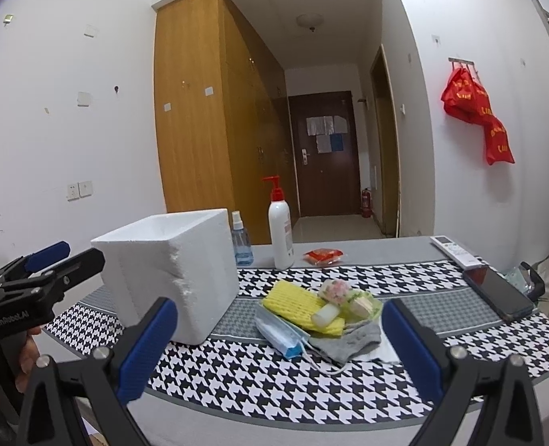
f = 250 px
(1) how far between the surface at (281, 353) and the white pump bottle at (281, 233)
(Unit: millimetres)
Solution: 269 mm or so.
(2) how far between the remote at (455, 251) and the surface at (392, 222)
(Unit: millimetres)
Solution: 2503 mm or so.
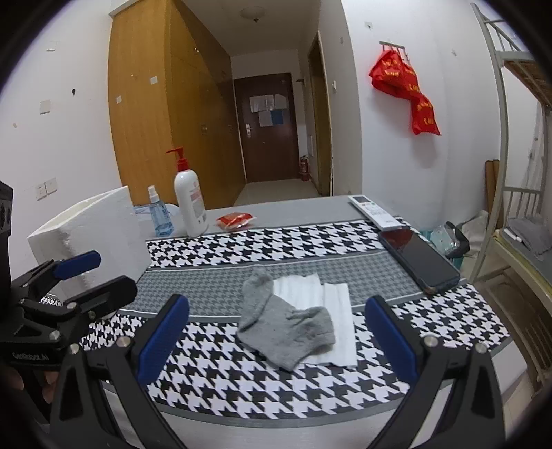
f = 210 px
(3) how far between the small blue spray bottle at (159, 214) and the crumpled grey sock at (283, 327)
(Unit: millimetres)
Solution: 413 mm or so.
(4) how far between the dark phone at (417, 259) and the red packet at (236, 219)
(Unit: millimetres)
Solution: 357 mm or so.
